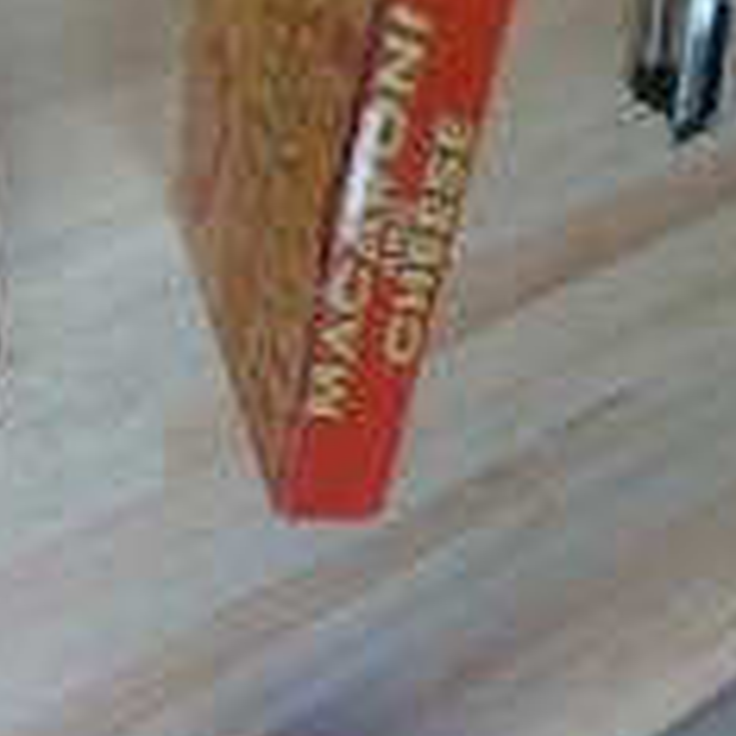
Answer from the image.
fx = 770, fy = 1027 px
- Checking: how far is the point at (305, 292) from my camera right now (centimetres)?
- 18.1 centimetres.
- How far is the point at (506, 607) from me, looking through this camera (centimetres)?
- 52.2 centimetres.
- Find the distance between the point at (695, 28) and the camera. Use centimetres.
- 37.9 centimetres.
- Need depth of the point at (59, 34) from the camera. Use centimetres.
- 28.3 centimetres.
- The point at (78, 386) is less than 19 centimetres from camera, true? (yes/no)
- No.
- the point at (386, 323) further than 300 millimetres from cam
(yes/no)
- No.
